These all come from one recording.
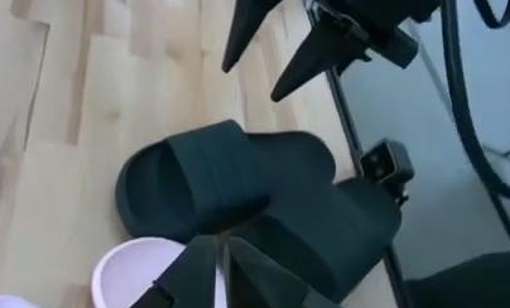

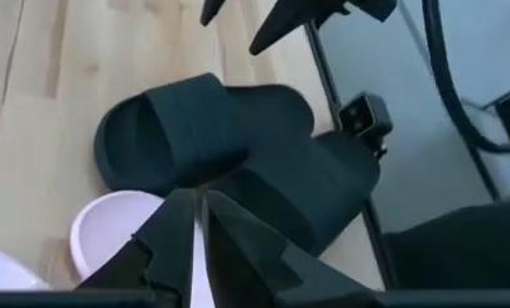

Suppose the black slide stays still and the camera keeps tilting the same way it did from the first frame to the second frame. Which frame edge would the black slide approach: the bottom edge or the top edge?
the top edge
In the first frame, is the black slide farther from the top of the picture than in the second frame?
yes
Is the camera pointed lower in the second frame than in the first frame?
yes
